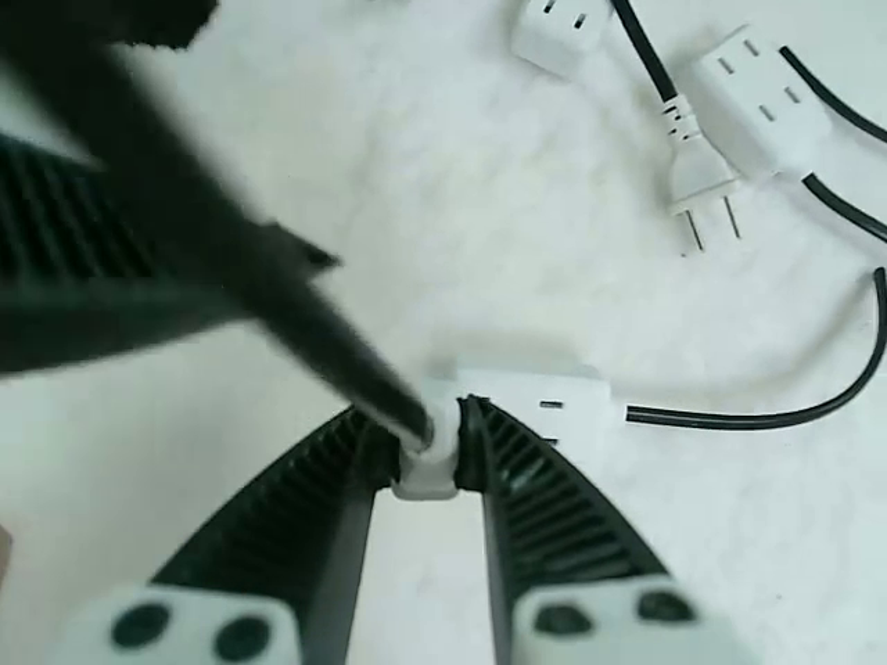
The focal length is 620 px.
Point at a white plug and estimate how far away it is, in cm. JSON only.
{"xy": [758, 111], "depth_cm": 21.6}
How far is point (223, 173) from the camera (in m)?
0.220
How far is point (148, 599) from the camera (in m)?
0.075
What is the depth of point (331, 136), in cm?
22.5
